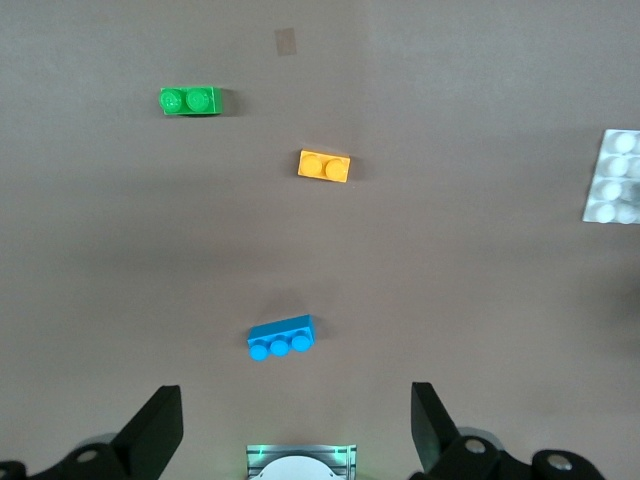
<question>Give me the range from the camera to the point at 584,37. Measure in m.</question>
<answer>0.476 meters or so.</answer>
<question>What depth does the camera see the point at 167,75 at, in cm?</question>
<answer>I'd estimate 48.8 centimeters.</answer>
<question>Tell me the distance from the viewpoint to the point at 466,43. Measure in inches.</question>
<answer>It's 18.8 inches away.</answer>
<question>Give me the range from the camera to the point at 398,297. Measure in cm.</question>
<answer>Its depth is about 59.0 centimeters.</answer>
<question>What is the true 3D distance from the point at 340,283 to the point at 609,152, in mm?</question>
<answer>~406 millimeters</answer>
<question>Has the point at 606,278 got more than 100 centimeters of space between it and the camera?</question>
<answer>nope</answer>
